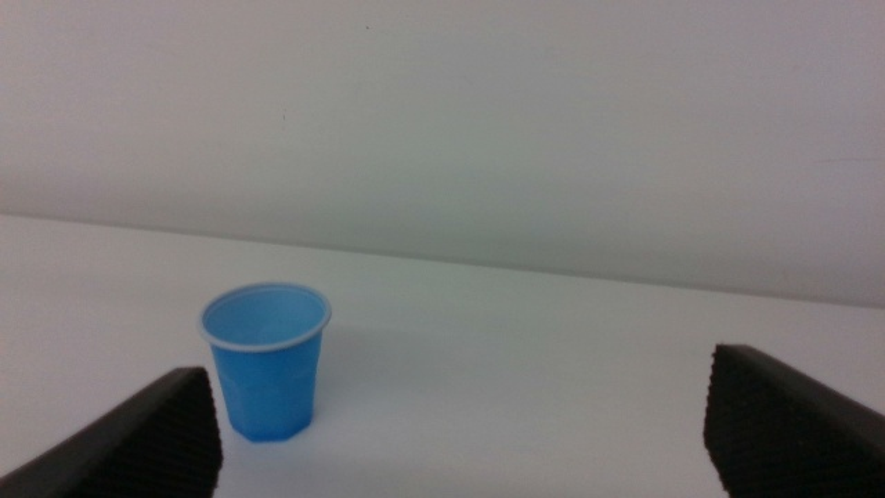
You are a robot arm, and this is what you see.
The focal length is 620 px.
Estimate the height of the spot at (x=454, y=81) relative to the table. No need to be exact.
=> Its height is 16 cm.
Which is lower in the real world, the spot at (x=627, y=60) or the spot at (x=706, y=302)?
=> The spot at (x=706, y=302) is lower.
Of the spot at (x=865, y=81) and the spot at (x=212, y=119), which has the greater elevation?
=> It's the spot at (x=865, y=81).
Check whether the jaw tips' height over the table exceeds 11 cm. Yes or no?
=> Yes
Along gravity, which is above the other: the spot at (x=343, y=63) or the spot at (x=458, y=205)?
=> It's the spot at (x=343, y=63).
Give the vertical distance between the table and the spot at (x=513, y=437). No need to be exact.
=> Its height is 0 cm.
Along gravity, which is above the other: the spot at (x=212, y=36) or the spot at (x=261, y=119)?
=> The spot at (x=212, y=36) is higher.
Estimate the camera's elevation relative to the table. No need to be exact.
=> It's 26 cm up.
